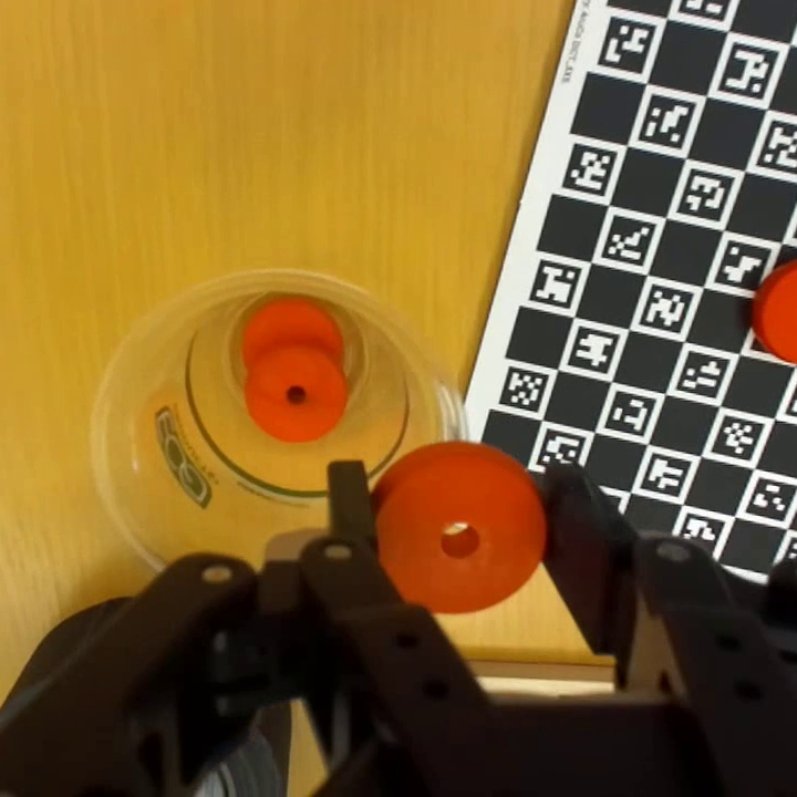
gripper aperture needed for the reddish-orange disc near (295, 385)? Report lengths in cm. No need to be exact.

4 centimeters

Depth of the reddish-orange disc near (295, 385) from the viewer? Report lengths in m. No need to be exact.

0.29 meters

